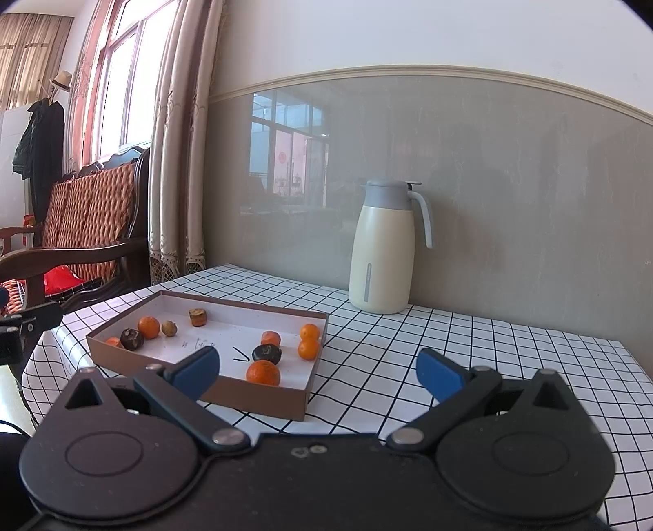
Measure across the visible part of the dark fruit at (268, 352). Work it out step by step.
True size ≈ 4.1 cm
Endpoints: (253, 350), (281, 355)
Size in the image = √((281 - 253)² + (355 - 350)²) = 28 px
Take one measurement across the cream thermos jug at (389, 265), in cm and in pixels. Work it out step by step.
True size ≈ 27.2 cm
Endpoints: (384, 313), (400, 181)
Size in the image = √((400 - 384)² + (313 - 181)²) = 133 px
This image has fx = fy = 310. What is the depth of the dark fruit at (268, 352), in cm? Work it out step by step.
Distance from the camera = focal length × true size / size in the image = 310 × 4.1 / 28 = 45.4 cm
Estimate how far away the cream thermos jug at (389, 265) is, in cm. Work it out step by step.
Distance from the camera = focal length × true size / size in the image = 310 × 27.2 / 133 = 63.4 cm
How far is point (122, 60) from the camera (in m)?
1.27
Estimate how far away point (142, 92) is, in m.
1.18
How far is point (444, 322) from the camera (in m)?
0.60
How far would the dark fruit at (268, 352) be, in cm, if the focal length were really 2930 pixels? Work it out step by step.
Distance from the camera = focal length × true size / size in the image = 2930 × 4.1 / 28 = 429.0 cm
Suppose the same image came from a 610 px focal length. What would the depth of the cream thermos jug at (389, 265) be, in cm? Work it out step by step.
Distance from the camera = focal length × true size / size in the image = 610 × 27.2 / 133 = 124.8 cm
